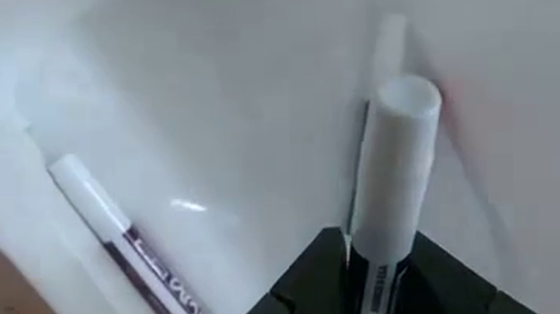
Distance from camera: which is greater, the surface at (x=103, y=92) or the white-capped marker @ (x=383, y=216)?

The surface at (x=103, y=92).

What is the depth value of the surface at (x=346, y=163)? (Unit: inches)

7.1 inches.

Estimate depth: the surface at (x=475, y=213). (Unit: inches)

7.5 inches.

Please tell me the depth of the surface at (x=231, y=92) as seen from the camera. (Unit: inches)

6.6 inches.

Depth to the surface at (x=223, y=154), please. (Unit: inches)

6.8 inches.

What's the camera's distance to the surface at (x=176, y=11)? (Unit: inches)

6.3 inches.

